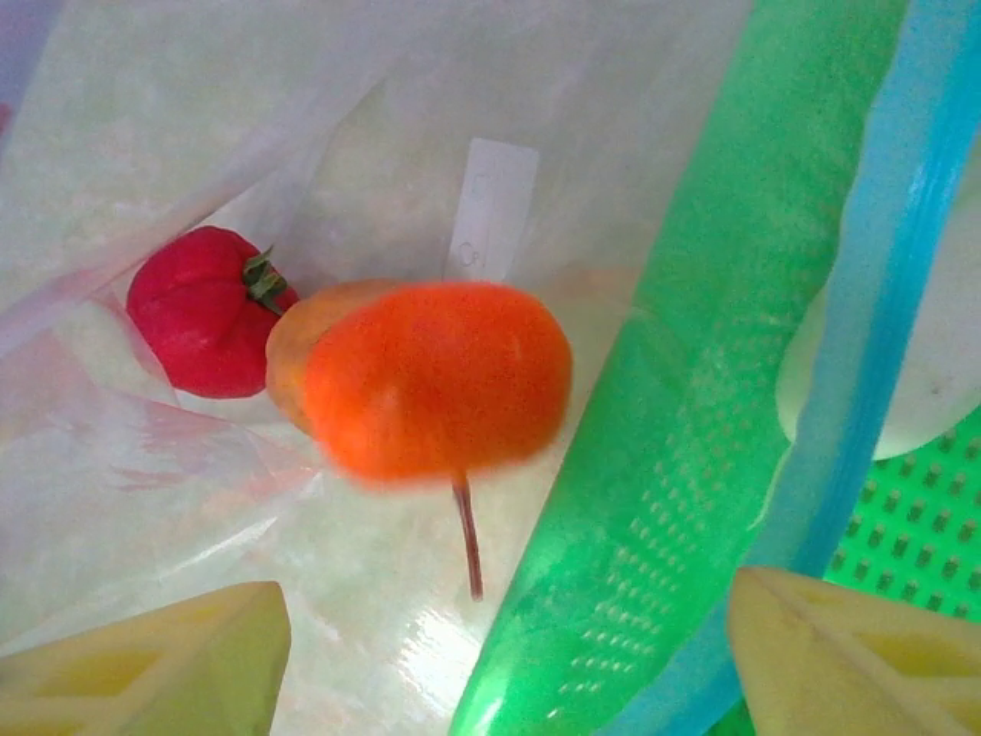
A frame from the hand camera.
jaws-to-blurred orange translation ... left by 1 cm, up by 2 cm, forward by 5 cm
remaining stroke from fingertips to the red tomato ... 16 cm
required lateral move for the red tomato ... left
